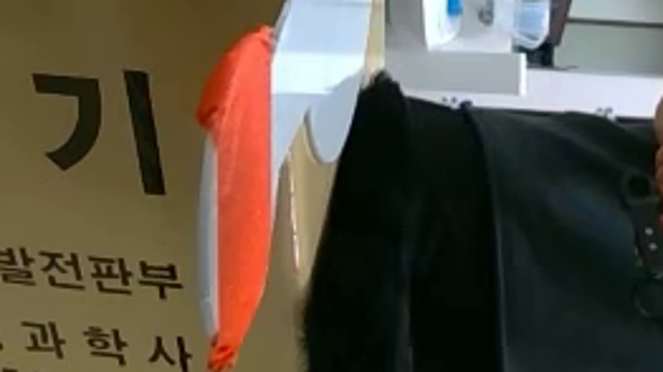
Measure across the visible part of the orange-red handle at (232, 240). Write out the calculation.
True span: about 3.1 cm
Edges: (231, 365), (235, 42)
Apparent span = sqrt((235 - 231)^2 + (365 - 42)^2) = 323 px
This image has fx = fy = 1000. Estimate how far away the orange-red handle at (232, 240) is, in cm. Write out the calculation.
Distance = focal length * true span / apparent span = 1000 * 3.1 / 323 = 9.6 cm
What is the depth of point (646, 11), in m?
3.182
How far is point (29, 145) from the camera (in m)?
0.129
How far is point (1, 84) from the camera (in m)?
0.124
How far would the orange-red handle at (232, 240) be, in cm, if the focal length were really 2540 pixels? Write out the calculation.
Distance = focal length * true span / apparent span = 2540 * 3.1 / 323 = 24.4 cm
